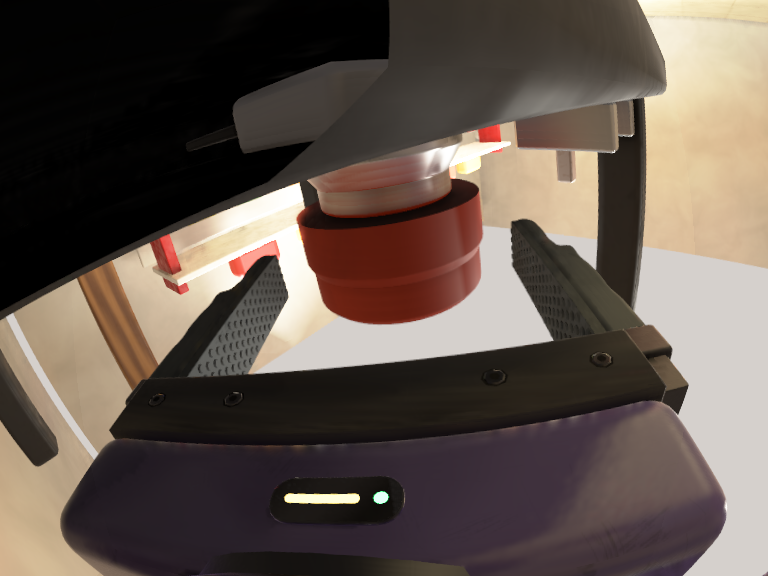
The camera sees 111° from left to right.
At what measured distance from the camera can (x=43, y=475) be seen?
0.958 metres

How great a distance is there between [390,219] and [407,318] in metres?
0.054

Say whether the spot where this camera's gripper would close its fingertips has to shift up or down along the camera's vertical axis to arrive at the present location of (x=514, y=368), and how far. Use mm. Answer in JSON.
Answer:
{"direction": "down", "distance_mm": 28}

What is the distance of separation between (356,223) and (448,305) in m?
0.068

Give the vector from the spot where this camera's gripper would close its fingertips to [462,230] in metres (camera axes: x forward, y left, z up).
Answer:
(0.018, -0.036, 0.017)

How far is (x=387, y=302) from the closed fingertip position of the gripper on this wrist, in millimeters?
32

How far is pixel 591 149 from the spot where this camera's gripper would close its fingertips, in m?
0.163

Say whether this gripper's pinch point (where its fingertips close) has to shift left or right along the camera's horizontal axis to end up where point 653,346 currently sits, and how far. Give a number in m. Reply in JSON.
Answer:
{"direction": "right", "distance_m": 0.057}

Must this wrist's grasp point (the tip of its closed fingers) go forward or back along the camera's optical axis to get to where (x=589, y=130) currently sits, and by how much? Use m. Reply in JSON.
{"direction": "forward", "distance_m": 0.040}

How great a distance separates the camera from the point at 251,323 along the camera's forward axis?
15.1cm

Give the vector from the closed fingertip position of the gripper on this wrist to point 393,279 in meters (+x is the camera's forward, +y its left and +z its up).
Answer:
(0.015, 0.000, -0.009)

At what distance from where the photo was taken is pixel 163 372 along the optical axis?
105 mm

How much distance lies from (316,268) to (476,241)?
0.298ft

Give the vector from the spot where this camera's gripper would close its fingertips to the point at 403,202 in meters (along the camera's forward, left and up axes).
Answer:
(0.014, -0.005, 0.031)

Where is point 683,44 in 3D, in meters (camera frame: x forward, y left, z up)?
(2.531, -2.881, 2.343)

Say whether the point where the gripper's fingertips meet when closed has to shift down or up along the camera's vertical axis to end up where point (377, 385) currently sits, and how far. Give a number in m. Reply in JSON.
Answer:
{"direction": "down", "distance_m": 0.031}

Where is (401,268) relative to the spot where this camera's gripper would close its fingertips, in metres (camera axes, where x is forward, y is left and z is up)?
(0.012, -0.004, -0.003)

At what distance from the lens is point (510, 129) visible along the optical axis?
4.269m

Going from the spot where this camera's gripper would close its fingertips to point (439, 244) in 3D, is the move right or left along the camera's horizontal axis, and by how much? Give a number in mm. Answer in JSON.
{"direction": "right", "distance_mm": 23}

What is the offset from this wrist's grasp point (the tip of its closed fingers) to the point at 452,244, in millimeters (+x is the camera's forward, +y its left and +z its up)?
(16, -30, 9)
